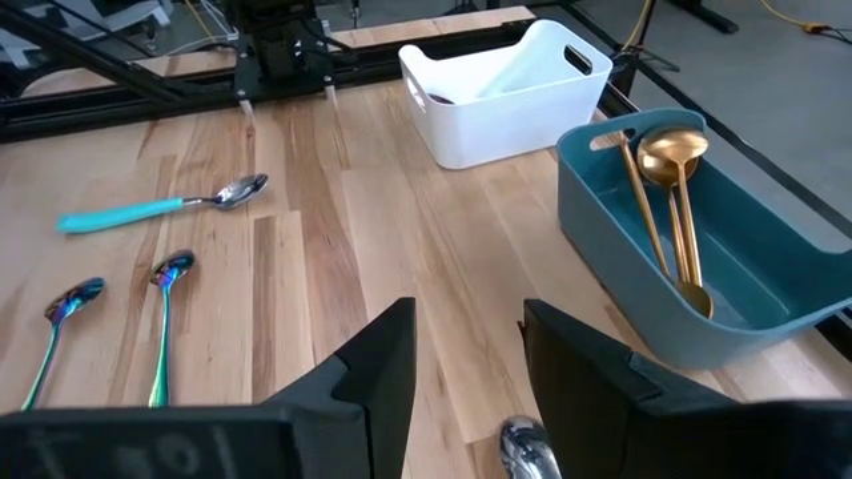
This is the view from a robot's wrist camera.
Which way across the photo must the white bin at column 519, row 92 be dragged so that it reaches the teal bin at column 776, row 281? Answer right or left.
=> right
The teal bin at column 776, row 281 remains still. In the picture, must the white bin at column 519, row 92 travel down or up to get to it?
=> down
